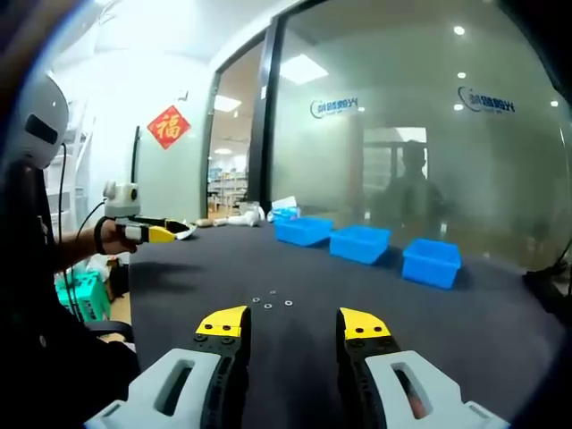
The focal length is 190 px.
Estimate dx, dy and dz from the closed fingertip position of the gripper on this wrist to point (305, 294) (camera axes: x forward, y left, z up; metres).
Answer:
(0.139, -0.005, -0.055)

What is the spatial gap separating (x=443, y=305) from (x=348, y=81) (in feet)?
2.74

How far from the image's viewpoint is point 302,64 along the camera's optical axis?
76.6 centimetres

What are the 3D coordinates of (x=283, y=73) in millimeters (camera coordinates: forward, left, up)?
(863, 62, 861)

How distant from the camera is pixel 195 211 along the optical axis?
167.3 cm

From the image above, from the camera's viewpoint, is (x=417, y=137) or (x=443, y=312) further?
(x=417, y=137)

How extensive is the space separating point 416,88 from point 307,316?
0.76 metres

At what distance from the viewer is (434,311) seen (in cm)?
19.1

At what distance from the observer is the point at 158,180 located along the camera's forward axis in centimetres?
137.7

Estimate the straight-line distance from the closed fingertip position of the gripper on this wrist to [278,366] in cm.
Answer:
8.0

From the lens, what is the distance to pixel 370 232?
502 mm

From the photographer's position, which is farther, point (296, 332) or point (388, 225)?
point (388, 225)

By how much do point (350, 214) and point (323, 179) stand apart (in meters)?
0.20

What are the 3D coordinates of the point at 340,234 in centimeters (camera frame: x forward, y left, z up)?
(48.2, -12.1, -3.7)

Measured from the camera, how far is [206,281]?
11.10 inches

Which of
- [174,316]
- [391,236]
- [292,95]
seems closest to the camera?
[174,316]

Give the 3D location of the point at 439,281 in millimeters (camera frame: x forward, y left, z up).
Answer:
(256, -263, -112)

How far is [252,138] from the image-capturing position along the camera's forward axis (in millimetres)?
1000

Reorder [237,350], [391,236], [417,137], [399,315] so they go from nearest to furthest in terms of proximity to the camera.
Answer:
[237,350]
[399,315]
[417,137]
[391,236]

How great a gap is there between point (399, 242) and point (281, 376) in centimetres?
60.2

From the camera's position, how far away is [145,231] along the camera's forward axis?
24.0 cm

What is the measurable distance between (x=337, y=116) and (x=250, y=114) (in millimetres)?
818

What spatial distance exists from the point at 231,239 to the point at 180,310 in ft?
1.18

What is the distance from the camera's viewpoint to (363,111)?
0.61m

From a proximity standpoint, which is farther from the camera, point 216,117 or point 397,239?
point 216,117

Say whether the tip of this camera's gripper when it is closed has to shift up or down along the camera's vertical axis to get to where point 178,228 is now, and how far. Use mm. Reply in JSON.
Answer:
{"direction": "up", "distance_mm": 40}

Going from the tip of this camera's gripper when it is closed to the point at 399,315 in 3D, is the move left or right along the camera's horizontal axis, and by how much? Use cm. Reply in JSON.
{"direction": "right", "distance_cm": 12.7}
